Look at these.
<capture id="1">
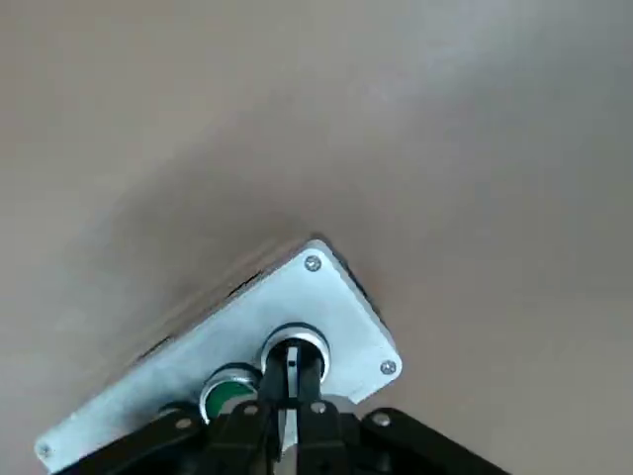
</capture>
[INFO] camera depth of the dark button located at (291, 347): 157 millimetres
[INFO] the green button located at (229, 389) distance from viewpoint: 158 millimetres
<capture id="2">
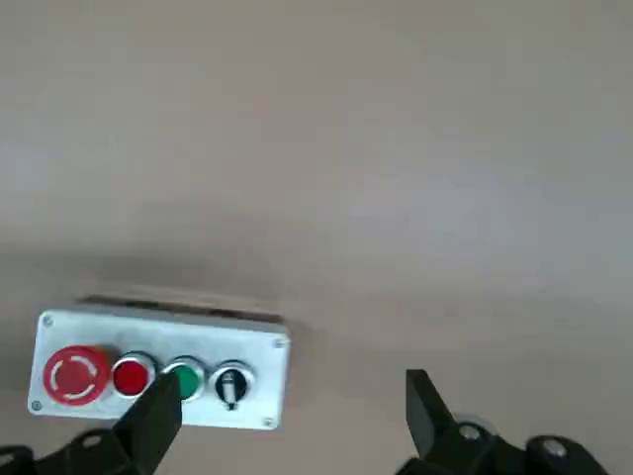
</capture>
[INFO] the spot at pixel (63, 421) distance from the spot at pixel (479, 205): 414 millimetres
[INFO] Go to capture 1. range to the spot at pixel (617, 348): 228 millimetres
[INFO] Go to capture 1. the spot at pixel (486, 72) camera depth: 213 millimetres
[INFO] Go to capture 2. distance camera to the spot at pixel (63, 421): 321 millimetres
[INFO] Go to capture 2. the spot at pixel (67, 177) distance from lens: 320 millimetres
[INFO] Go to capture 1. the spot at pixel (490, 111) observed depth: 216 millimetres
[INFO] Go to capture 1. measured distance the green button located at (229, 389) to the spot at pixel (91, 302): 136 millimetres
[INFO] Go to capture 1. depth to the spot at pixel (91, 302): 240 millimetres
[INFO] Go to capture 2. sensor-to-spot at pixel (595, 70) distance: 374 millimetres
